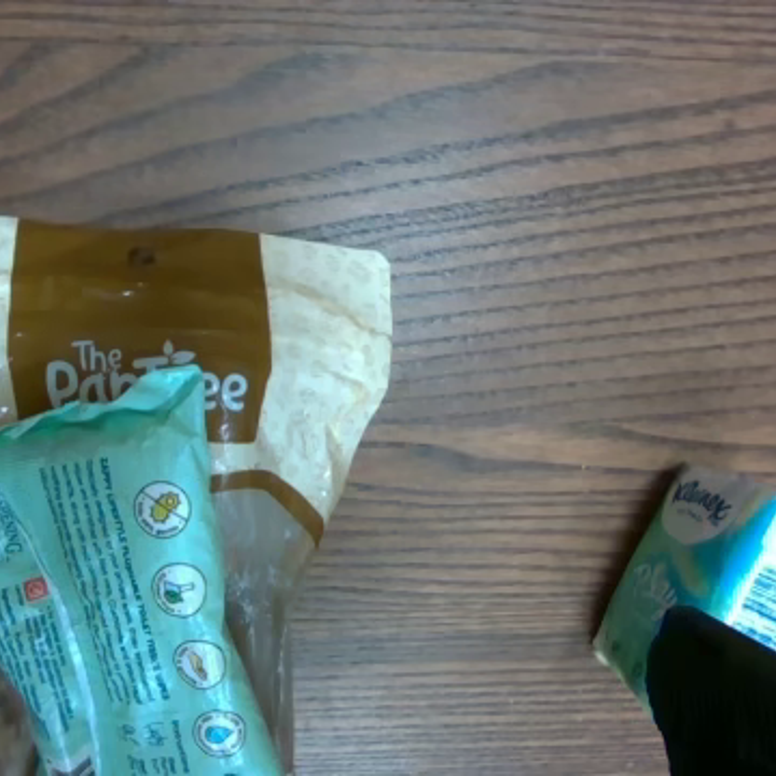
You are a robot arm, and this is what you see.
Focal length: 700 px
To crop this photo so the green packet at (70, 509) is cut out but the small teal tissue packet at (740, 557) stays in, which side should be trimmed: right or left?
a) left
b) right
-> a
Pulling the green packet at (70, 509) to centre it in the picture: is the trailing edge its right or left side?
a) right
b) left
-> b
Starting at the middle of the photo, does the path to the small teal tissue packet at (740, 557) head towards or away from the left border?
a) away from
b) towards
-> a
